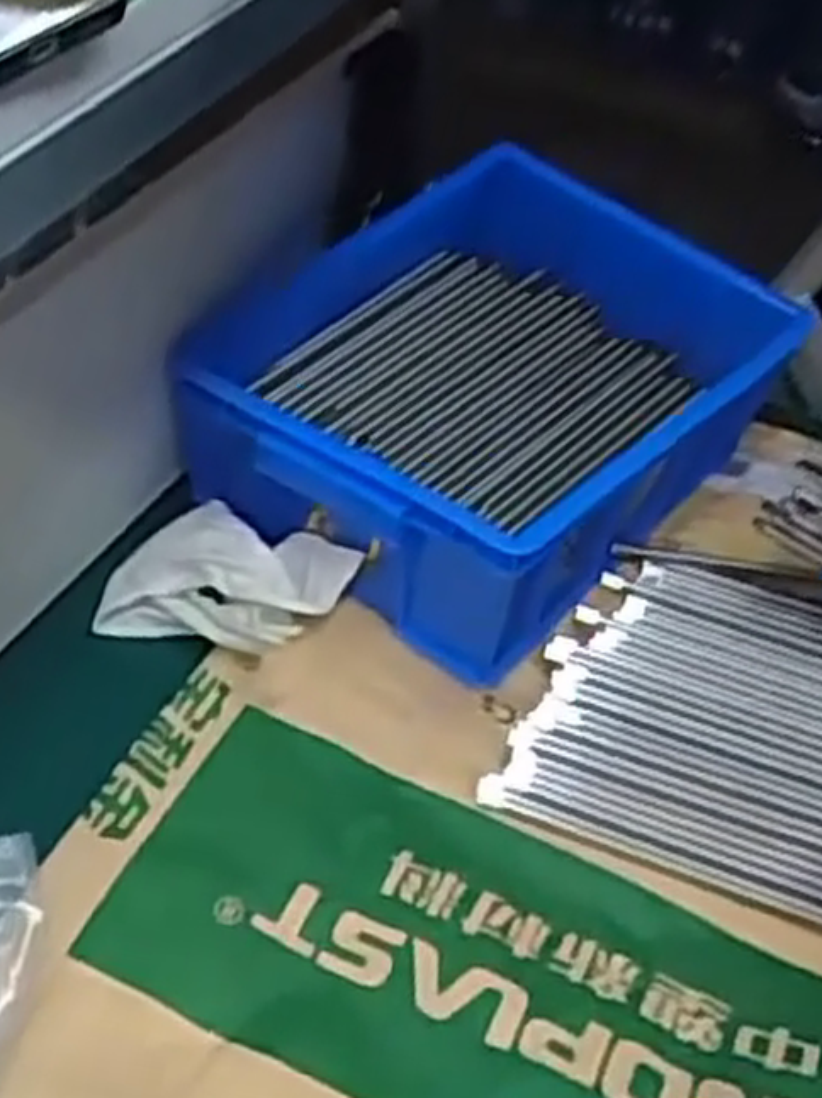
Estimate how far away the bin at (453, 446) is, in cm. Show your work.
Opposite edges: (260, 277), (639, 541)
Actual span ≈ 31.1 cm
Span in the image = √((639 − 260)² + (541 − 277)²) = 462 px
Focal length ≈ 1320 px
Depth = focal length × actual span / span in the image = 1320 × 31.1 / 462 = 88.9 cm
